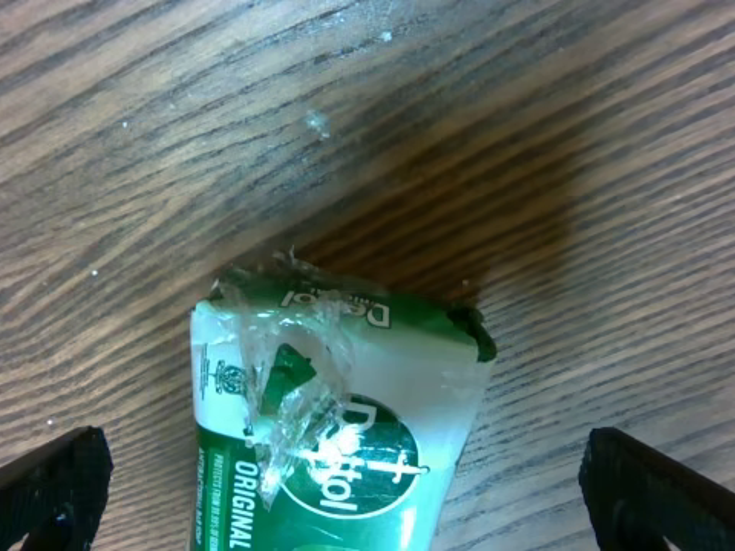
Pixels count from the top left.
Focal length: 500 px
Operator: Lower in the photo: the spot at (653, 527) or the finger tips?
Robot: the spot at (653, 527)
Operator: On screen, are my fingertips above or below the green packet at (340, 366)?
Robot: below
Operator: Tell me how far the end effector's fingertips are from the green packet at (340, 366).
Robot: 2.0 centimeters
